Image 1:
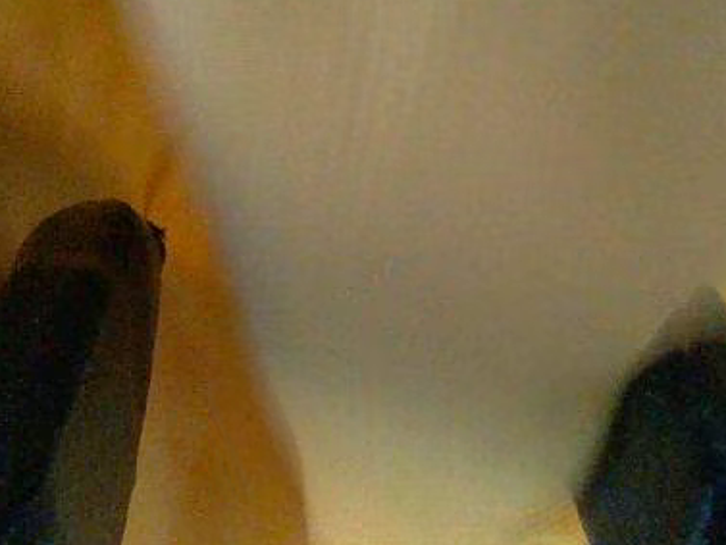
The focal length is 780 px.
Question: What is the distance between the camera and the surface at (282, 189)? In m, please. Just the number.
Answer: 0.062

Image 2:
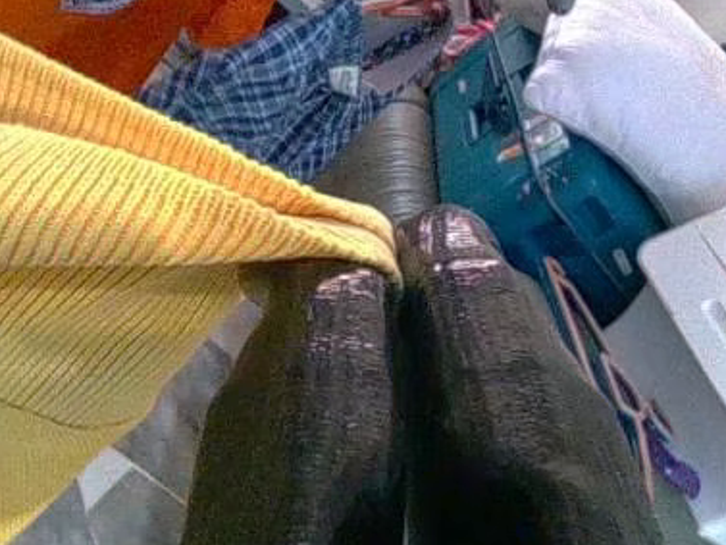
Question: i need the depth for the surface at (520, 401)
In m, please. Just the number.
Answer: 0.064

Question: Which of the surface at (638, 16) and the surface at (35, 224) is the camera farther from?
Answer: surface at (638, 16)

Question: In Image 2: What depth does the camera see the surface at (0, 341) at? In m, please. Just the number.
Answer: 0.101

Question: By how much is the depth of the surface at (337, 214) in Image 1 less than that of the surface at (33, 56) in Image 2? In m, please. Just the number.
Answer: 0.021

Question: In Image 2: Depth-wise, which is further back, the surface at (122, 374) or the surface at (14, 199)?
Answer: surface at (122, 374)

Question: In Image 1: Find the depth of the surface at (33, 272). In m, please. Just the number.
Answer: 0.070

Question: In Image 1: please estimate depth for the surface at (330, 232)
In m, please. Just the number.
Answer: 0.061

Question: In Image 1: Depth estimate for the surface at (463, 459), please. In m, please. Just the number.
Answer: 0.072

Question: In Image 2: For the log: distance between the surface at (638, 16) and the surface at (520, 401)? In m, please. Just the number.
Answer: 1.224

